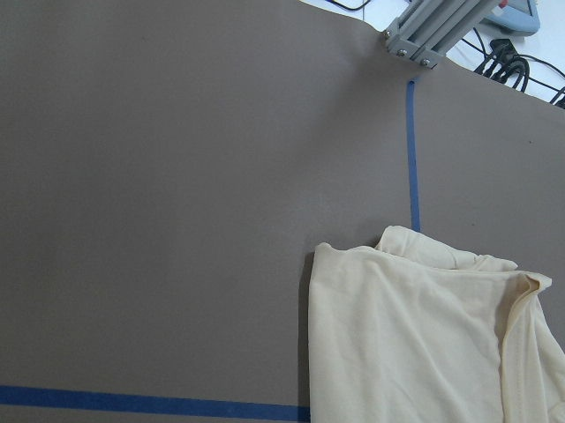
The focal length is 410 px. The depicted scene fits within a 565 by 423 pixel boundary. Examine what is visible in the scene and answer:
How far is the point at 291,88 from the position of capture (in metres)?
0.39

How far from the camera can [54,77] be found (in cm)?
30.9

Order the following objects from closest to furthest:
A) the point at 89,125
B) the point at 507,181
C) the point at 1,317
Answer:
the point at 1,317 < the point at 89,125 < the point at 507,181

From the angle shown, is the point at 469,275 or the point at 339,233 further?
the point at 469,275

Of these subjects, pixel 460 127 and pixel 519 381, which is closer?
pixel 519 381

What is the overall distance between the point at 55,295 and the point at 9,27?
0.684ft

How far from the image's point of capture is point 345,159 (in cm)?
38.9

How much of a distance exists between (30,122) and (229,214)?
15.7 cm

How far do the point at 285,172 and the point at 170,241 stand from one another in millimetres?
117

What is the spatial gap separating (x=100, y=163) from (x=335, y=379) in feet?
0.78

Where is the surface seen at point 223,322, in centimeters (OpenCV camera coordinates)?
(-4.3, 7.8, 29.6)

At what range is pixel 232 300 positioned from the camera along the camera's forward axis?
0.996 feet

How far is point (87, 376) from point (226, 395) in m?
0.09

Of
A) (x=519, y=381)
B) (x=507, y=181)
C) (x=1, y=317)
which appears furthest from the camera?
(x=507, y=181)

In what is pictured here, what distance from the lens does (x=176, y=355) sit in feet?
0.91

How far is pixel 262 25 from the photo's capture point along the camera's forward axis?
405 mm

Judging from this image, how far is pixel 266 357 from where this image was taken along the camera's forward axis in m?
0.30

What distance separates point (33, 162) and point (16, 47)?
0.316 ft

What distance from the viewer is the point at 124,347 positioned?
267 millimetres

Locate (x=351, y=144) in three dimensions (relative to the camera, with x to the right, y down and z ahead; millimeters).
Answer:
(67, -68, 398)

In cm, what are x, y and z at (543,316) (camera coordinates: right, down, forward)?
(26.3, 10.4, 41.3)

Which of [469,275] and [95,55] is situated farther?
[469,275]

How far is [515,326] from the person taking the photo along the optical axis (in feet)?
1.29
